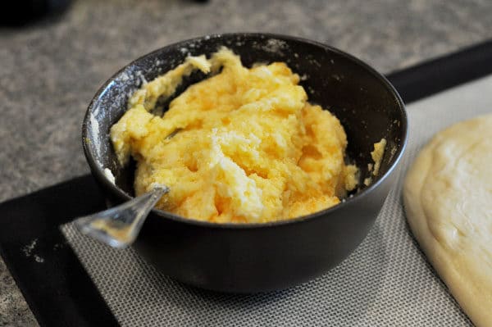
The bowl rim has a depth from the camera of 38.0 centimetres.
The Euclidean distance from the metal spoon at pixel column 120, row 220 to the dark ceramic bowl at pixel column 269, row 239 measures 6.8 centimetres.
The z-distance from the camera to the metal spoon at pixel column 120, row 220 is 38.2 centimetres.
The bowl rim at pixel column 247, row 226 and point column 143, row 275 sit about 9.7 centimetres from each other.
